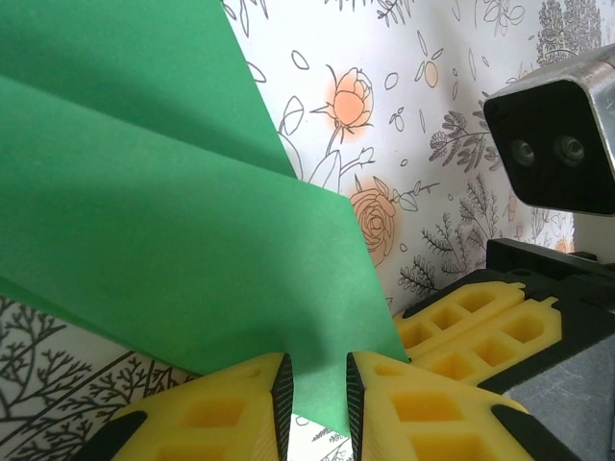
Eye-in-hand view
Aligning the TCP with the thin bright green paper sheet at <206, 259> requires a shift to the left.
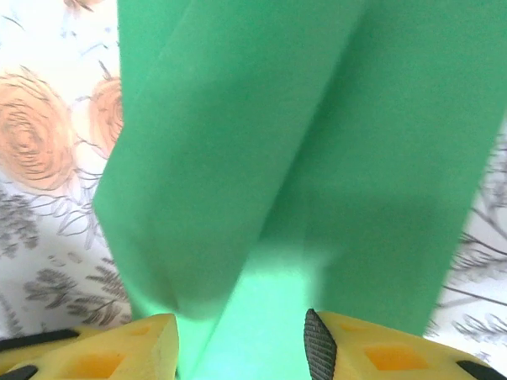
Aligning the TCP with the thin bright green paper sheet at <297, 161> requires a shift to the right.
